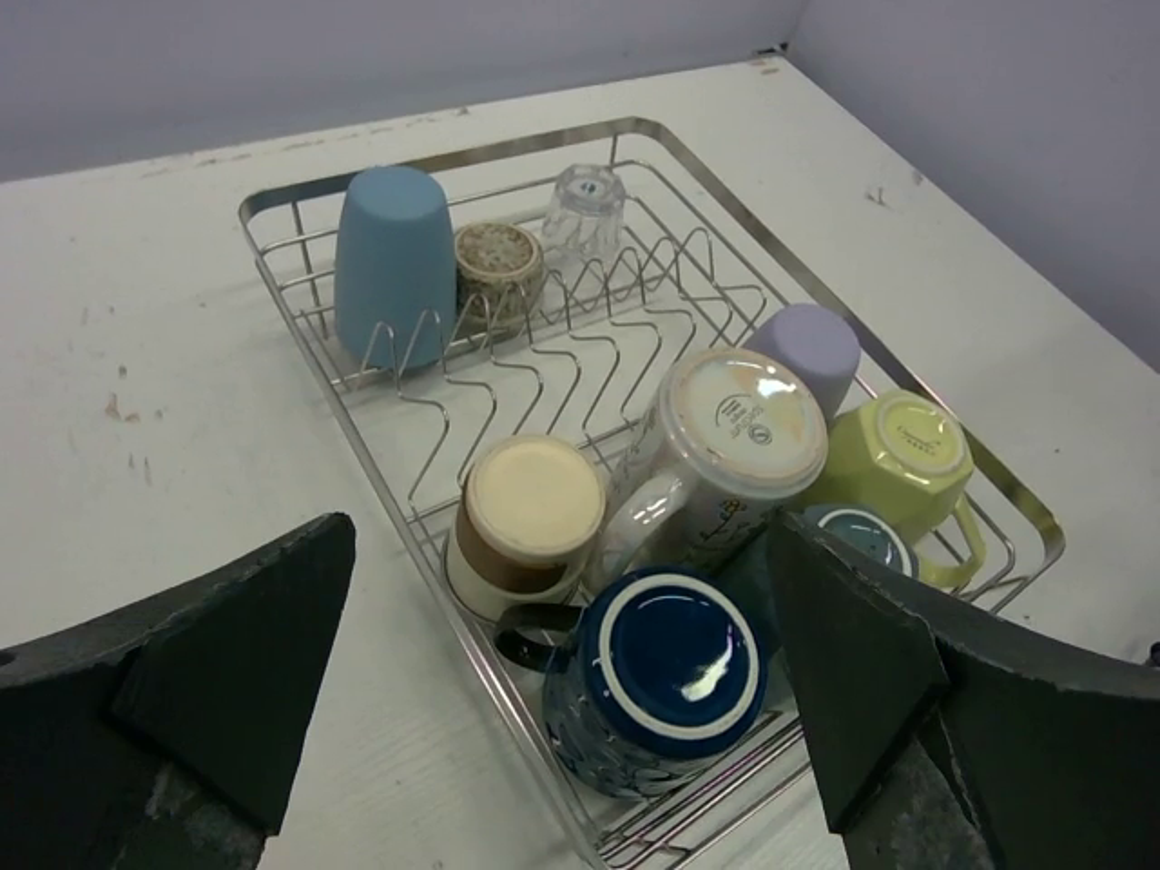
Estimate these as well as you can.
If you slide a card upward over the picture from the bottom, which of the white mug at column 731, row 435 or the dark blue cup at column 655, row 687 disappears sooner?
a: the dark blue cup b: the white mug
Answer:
a
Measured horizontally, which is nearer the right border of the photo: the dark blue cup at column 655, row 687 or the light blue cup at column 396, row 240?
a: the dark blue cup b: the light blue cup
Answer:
a
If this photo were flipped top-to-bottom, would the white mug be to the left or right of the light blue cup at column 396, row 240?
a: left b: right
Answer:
b
